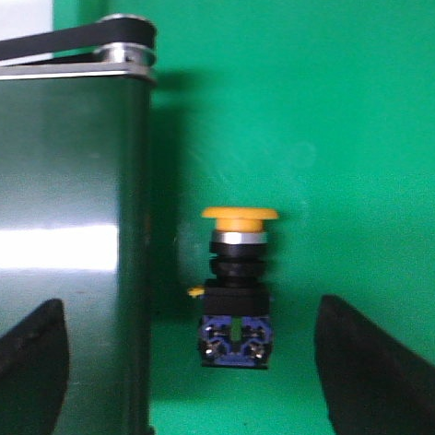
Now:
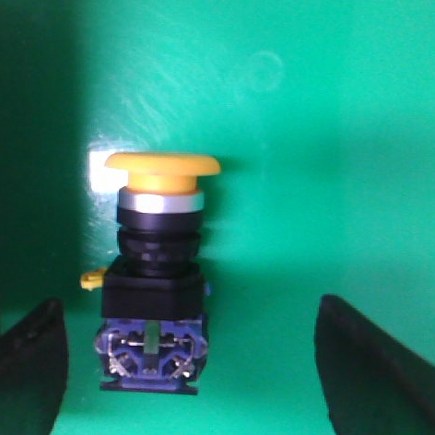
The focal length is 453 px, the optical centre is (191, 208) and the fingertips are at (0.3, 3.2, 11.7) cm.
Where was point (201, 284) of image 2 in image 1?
[267, 293]
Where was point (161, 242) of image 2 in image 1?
[241, 263]
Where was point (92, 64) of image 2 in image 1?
[190, 154]
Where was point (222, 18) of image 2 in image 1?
[273, 122]
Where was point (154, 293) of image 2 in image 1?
[237, 297]
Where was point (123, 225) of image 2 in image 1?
[214, 253]
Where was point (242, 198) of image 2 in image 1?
[292, 239]
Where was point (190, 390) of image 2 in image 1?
[263, 366]
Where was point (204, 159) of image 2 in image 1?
[265, 210]
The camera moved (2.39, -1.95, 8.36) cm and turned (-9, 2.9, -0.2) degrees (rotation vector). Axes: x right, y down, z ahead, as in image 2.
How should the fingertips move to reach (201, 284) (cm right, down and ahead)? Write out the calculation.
Match in image 1: (267, 293)
Lens distortion: small
Without the rotation = (267, 293) rotated by (9, -2.9, 0.2) degrees = (242, 221)
Disparity in y = 221 - 284 = -63 px
Pixels from centre = 221 - 208 = 13 px
Depth = (focal length · move down - pixels from centre · move ahead) / disparity = (453 · (-1.95) - 13 · 8.36) / (-63) = (-883.35 - 108.68) / (-63) = -992.03 / (-63) = 15.7 cm
Right of the camera = (x - centre x) · depth / focal length = (201 - 191) · 15.7 / 453 = 0.3 cm
Down from the camera = (y - centre y) · depth / focal length = (284 - 208) · 15.7 / 453 = 2.6 cm
Offset = (right, down, depth) - fingertips = (0.3, 2.6, 15.7) - (0.3, 3.2, 11.7) = (0.0, -0.6, 4.0) cm
Between the fingers? no
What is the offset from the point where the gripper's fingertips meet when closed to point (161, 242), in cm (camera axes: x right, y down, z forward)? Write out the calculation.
Match in image 1: (241, 263)
Lens distortion: small
Without the rotation = (241, 263) rotated by (9, -2.9, 0.2) degrees = (218, 192)
Disparity in x = 218 - 161 = 57 px
Pixels from centre = 218 - 191 = 27 px
Depth = (focal length · move right - pixels from centre · move ahead) / disparity = (453 · 2.39 - 27 · 8.36) / 57 = (1082.67 - 225.72) / 57 = 856.95 / 57 = 15.0 cm
Right of the camera = (x - centre x) · depth / focal length = (161 - 191) · 15.0 / 453 = -1.0 cm
Down from the camera = (y - centre y) · depth / focal length = (242 - 208) · 15.0 / 453 = 1.1 cm
Offset = (right, down, depth) - fingertips = (-1.0, 1.1, 15.0) - (0.3, 3.2, 11.7) = (-1.3, -2.1, 3.3) cm
Between the fingers? no
